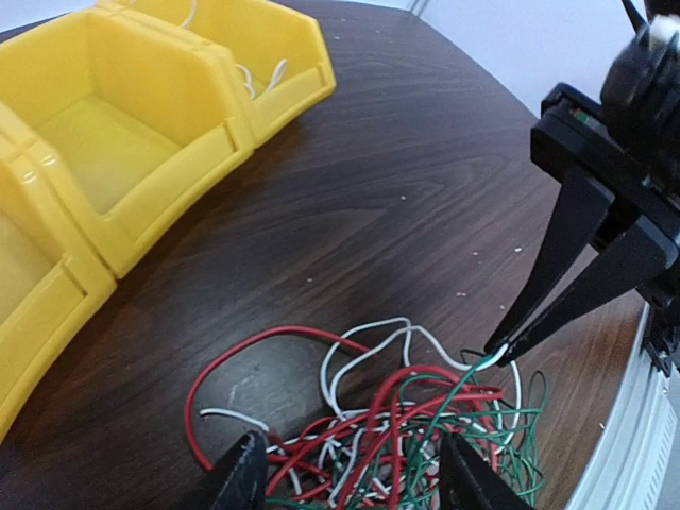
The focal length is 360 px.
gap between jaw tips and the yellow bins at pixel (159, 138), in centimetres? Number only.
24.0
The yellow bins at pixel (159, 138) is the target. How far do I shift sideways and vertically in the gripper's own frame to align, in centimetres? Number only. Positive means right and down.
[-14.1, -7.8]
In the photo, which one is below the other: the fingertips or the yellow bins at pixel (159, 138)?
the fingertips
